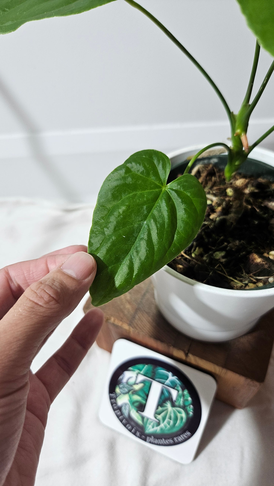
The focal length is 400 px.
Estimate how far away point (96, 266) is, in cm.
21.4
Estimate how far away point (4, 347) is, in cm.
22.5
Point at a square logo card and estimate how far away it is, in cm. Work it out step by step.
Location: (156, 400)
Edge pixels: (111, 359), (199, 439)
Apparent span = sqrt((199 - 111)^2 + (439 - 359)^2) = 119 px
Real span: about 10.2 cm
Distance = focal length * real span / apparent span = 400 * 10.2 / 119 = 34.3 cm
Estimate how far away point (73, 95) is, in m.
0.398
